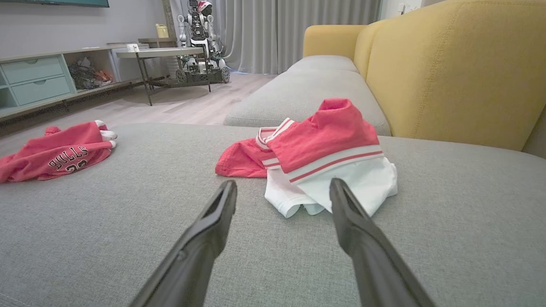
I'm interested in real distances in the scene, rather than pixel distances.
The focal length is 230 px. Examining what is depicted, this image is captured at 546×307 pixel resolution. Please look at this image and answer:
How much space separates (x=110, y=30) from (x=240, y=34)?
184.3 centimetres

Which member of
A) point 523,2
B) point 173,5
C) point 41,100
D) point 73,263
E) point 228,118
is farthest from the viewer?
point 173,5

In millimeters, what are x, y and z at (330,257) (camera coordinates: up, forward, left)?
(-105, 228, -58)

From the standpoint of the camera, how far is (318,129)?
0.299m

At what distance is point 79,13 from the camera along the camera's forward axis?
7.521 ft

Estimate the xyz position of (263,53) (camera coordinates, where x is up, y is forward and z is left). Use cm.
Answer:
(161.8, 385.8, 15.9)

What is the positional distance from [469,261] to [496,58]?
52.4cm

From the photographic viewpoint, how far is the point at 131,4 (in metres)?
2.874

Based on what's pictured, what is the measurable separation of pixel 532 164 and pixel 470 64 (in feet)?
0.852

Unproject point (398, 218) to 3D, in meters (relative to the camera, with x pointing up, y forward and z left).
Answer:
(-0.077, 0.264, -0.147)

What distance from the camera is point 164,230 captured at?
26.8 cm

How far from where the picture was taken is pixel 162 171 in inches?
14.76

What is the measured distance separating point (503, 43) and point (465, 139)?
0.226 metres

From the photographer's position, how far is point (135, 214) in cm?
29.2

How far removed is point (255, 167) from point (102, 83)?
2683 mm

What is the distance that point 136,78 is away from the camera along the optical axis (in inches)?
104.01

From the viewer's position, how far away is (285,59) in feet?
12.476

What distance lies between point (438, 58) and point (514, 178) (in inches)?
13.09

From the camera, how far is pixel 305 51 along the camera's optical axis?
9.334 feet

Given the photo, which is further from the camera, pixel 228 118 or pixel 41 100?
pixel 41 100

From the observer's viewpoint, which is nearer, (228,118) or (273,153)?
(273,153)

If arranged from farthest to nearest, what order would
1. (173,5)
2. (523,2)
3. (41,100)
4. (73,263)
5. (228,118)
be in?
(173,5), (41,100), (228,118), (523,2), (73,263)

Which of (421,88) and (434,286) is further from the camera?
(421,88)
